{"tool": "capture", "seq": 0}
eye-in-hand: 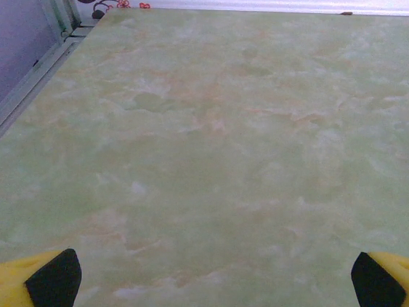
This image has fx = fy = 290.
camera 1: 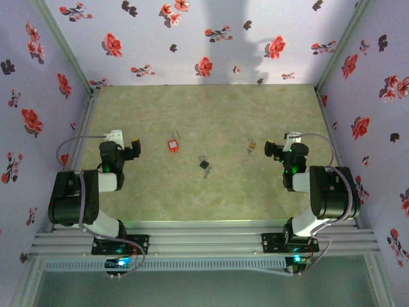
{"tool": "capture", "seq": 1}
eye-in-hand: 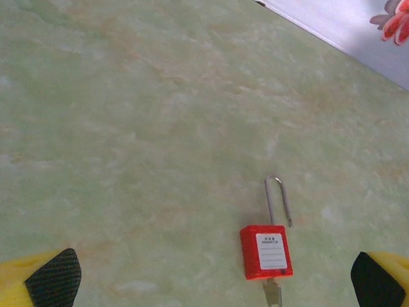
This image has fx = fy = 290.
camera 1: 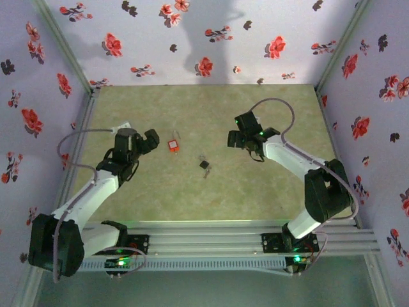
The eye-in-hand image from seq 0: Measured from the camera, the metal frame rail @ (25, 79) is 13.3 in away.
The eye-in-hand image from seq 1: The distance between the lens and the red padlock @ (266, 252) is 9.7 in.
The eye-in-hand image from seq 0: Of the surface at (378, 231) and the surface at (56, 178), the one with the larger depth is the surface at (56, 178).
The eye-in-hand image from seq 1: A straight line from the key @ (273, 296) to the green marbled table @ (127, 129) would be 8.0 in long.
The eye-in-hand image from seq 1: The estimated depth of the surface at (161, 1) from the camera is 14.5 in.
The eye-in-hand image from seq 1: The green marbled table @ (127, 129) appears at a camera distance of 10.8 in.
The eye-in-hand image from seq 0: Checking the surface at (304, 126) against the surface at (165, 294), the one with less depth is the surface at (165, 294).
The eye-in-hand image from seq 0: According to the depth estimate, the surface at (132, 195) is 8.0 in from the camera.
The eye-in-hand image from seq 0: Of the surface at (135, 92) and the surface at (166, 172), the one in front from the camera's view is the surface at (166, 172).
